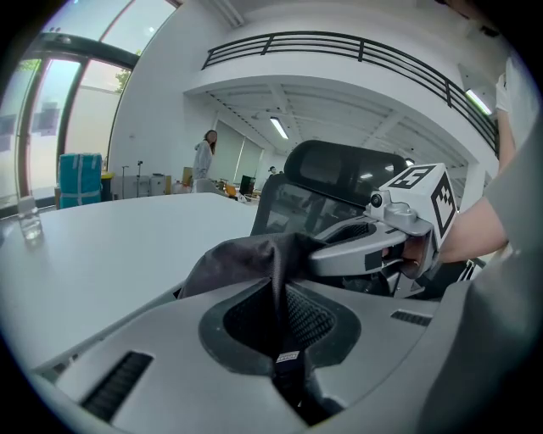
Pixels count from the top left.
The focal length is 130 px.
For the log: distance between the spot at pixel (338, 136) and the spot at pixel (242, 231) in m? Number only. 3.62
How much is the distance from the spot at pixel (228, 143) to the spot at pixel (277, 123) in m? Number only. 1.84
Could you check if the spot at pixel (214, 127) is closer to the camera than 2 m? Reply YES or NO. NO
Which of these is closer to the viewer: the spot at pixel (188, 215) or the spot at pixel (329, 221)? spot at pixel (329, 221)
